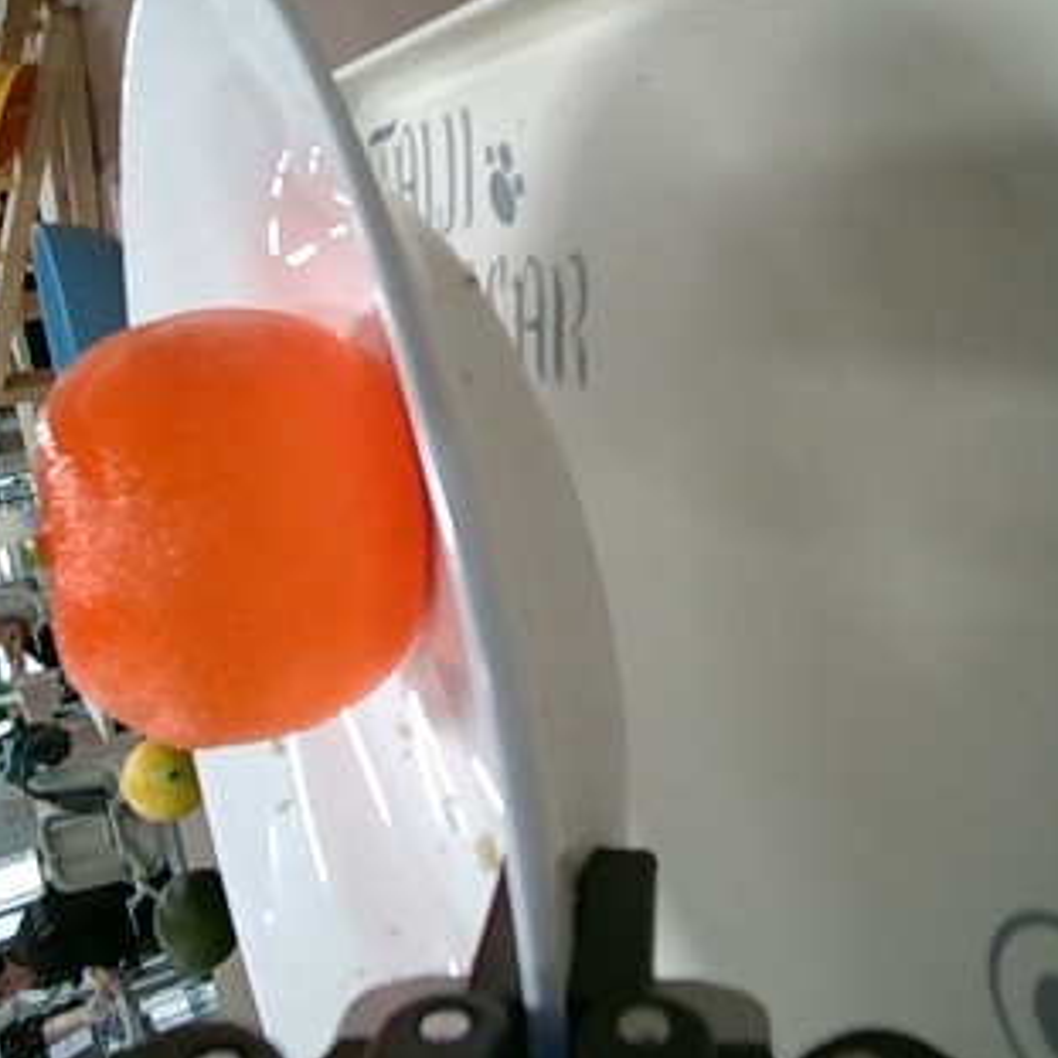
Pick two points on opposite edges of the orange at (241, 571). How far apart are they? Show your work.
Real size ≈ 6.4 cm
Edges: (208, 310), (263, 735)
Apparent size = √((263 - 208)² + (735 - 310)²) = 429 px
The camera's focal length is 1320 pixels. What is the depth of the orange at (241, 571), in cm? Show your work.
Depth = focal length × real size / apparent size = 1320 × 6.4 / 429 = 19.7 cm
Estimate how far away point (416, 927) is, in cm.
23.6
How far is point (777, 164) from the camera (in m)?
0.203
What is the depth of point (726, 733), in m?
0.254
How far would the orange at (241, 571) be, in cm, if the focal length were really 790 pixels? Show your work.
Depth = focal length × real size / apparent size = 790 × 6.4 / 429 = 11.8 cm
